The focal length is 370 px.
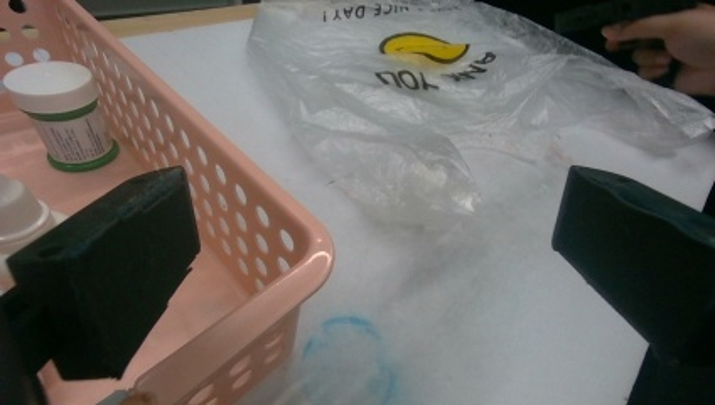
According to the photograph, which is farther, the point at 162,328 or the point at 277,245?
the point at 162,328

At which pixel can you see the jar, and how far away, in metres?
(66, 115), 0.206 metres

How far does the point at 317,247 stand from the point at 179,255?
0.156 feet

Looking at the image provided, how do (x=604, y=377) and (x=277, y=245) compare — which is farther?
(x=604, y=377)

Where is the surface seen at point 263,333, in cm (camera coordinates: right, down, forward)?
(-2.5, 3.5, 9.7)

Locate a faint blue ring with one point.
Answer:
(314, 350)

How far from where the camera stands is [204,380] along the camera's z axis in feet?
0.282

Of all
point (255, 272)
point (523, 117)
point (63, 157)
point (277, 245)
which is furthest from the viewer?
point (523, 117)

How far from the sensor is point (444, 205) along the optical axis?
265mm

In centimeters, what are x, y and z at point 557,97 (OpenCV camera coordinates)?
(23.0, -12.2, 42.0)

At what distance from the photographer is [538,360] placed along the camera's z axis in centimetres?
19.1

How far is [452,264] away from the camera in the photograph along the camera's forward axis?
22.9 centimetres

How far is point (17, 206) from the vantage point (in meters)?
0.121

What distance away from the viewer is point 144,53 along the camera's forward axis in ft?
1.152

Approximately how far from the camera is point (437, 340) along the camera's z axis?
19.1cm

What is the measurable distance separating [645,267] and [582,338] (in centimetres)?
17.2

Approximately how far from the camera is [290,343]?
0.161m

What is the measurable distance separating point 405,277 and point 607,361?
0.117 metres

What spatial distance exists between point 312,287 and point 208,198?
0.304 feet
